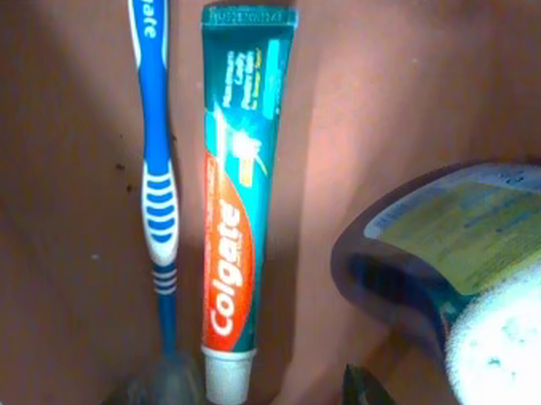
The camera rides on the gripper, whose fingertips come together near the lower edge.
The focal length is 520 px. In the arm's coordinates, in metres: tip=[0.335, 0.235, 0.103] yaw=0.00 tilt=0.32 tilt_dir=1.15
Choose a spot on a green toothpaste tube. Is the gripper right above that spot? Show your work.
Green toothpaste tube: pixel (246, 31)
Spot straight below the gripper: (189, 263)
Error right in the image: about 0.021 m
Error up in the image: about 0.086 m
Image right, in the arm's axes = (cos(yaw), sin(yaw)) = (cos(0.00), sin(0.00)) = (1.000, 0.000)
Image up, in the arm's axes = (-sin(yaw), cos(yaw)) = (0.000, 1.000)
Move = error right * image right + error up * image up = 0.021 * (1.000, 0.000) + 0.086 * (0.000, 1.000) = (0.021, 0.086) m
Goal = tip + move = (0.335, 0.235) + (0.021, 0.086) = (0.356, 0.321) m
Length of the move = sqrt(0.021^2 + 0.086^2) = 0.089 m
Lined up (within 0.02 m)? 0.089 >= 0.02, so no
